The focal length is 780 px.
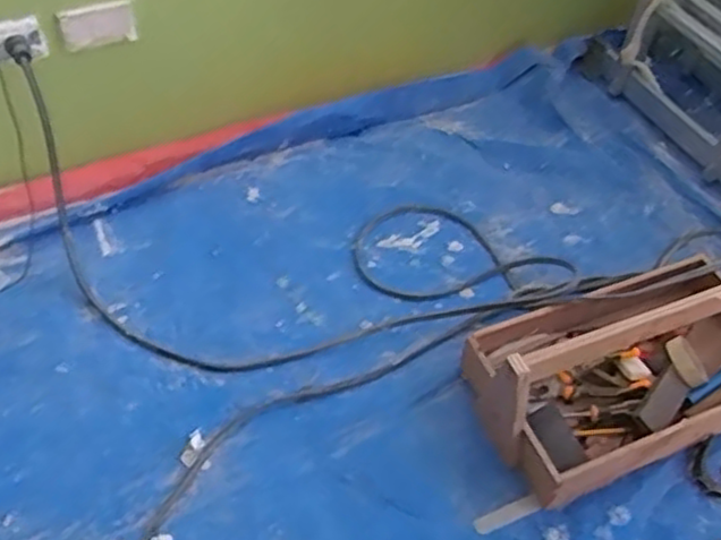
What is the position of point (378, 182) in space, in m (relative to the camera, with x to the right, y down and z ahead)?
(0.035, -0.170, 1.520)

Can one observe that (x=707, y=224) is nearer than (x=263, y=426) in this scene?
No

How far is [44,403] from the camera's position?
1.19m

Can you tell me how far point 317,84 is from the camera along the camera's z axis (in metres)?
1.54

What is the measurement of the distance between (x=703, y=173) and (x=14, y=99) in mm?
1265

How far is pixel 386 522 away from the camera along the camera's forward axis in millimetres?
1063

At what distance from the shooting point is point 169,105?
145.2 centimetres

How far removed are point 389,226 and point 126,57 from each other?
547mm

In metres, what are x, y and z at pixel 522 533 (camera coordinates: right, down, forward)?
(0.221, 0.361, 1.053)

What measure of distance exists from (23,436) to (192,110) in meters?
0.65

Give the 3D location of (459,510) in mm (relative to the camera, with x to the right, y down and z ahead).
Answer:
(139, 335, 1076)

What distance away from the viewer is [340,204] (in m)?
1.48

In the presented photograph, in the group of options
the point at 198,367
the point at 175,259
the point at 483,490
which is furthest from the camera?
the point at 175,259

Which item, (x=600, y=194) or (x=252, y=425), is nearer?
(x=252, y=425)

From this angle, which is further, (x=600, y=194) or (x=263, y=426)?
(x=600, y=194)

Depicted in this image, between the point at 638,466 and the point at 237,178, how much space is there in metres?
0.88

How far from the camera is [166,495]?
1.10 meters

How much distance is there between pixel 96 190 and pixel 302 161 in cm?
38.9

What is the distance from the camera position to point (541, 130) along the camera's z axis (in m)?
1.61

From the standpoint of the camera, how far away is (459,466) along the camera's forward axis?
1.12 meters

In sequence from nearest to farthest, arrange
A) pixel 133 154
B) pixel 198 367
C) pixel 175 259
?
pixel 198 367
pixel 175 259
pixel 133 154

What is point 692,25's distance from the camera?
152.4 centimetres

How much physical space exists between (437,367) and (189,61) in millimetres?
695
